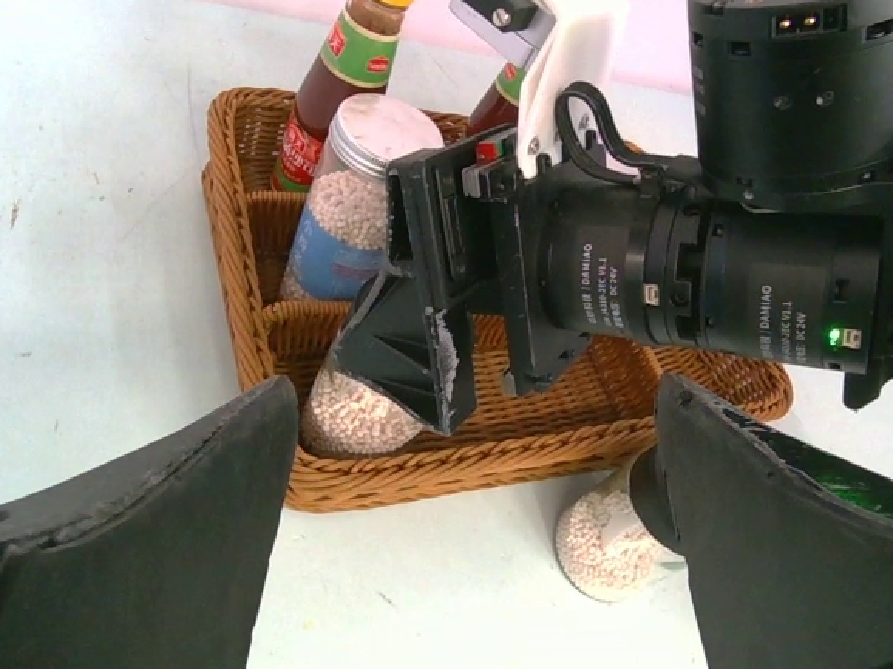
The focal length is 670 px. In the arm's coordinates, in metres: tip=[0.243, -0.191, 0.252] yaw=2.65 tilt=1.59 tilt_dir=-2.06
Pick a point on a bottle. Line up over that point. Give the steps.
Bottle: at (349, 71)
Going straight down, the gripper lands at: (274, 650)
Error right in the picture ~ -0.037 m (measured parallel to the ground, though from here the point appears right of the landing spot)
Error up in the picture ~ 0.266 m
Picture right, in the arm's axes = (cos(yaw), sin(yaw)) = (cos(2.65), sin(2.65)) = (-0.882, 0.472)
Picture up, in the arm's axes = (-sin(yaw), cos(yaw)) = (-0.472, -0.882)
Move = error right * picture right + error up * picture up = -0.037 * (-0.882, 0.472) + 0.266 * (-0.472, -0.882) = (-0.093, -0.252) m
Goal = tip + move = (0.243, -0.191) + (-0.093, -0.252) = (0.150, -0.443) m
Length of the move = sqrt((-0.093)**2 + (-0.252)**2) = 0.269 m
Already lined up (within 0.02 m)? 0.269 >= 0.02, so no
